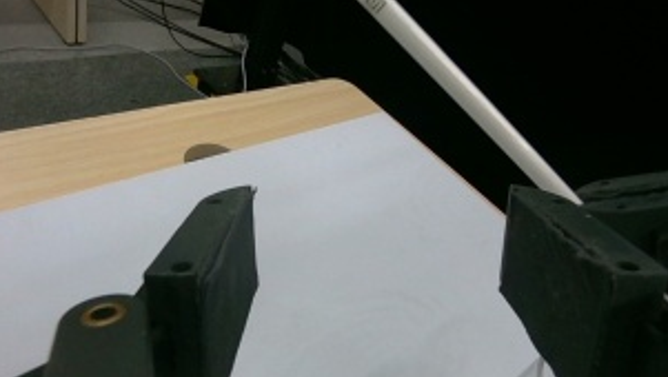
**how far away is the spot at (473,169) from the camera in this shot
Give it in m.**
1.271 m

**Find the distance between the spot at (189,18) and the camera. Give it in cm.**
197.7 cm

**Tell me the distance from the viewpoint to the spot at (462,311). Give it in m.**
0.365 m

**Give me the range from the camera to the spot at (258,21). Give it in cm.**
151.5 cm

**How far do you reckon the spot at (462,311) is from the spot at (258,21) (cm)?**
135.0 cm

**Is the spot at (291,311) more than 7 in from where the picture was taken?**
yes

